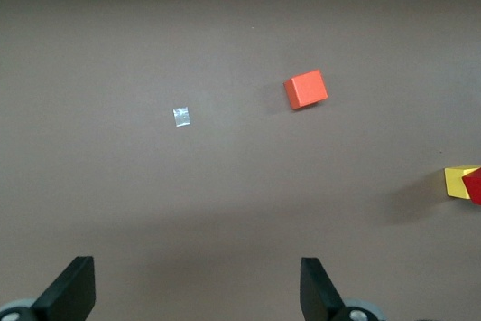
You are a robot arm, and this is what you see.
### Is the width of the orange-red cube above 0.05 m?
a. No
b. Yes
b

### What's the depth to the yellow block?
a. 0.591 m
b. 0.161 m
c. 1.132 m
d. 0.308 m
a

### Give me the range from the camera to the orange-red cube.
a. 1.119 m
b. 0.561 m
b

